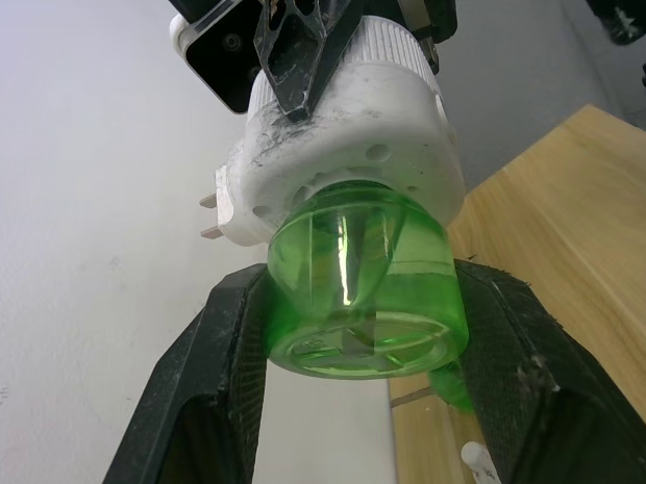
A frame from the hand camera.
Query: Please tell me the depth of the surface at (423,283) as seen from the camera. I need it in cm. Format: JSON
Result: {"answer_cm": 7.5}
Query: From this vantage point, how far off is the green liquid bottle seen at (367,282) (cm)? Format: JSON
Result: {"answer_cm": 7.3}
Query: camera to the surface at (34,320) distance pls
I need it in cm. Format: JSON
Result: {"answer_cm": 24.2}
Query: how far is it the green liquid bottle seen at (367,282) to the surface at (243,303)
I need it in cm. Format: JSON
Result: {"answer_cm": 2.4}
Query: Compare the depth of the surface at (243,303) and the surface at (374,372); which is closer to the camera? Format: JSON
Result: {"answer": "surface at (243,303)"}
